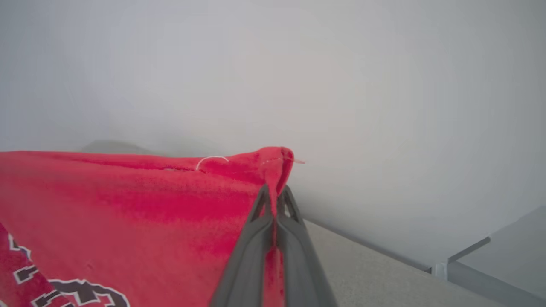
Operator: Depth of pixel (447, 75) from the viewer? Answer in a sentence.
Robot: The distance between the camera and pixel (447, 75) comes out to 26.8 centimetres.
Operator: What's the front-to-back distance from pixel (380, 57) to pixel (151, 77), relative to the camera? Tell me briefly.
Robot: Relative to pixel (380, 57), pixel (151, 77) is further back by 15.0 centimetres.
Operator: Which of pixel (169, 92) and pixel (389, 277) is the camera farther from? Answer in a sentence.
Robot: Given pixel (169, 92) and pixel (389, 277), the farther one from the lens is pixel (169, 92).
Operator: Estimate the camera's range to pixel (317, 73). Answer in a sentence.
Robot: In this image, the depth of pixel (317, 73) is roughly 32.3 centimetres.
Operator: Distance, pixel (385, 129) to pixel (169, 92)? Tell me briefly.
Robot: The 3D distance between pixel (385, 129) and pixel (169, 92) comes to 42.7 centimetres.
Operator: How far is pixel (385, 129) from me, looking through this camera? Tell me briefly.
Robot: The z-distance from the camera to pixel (385, 129) is 34.4 centimetres.
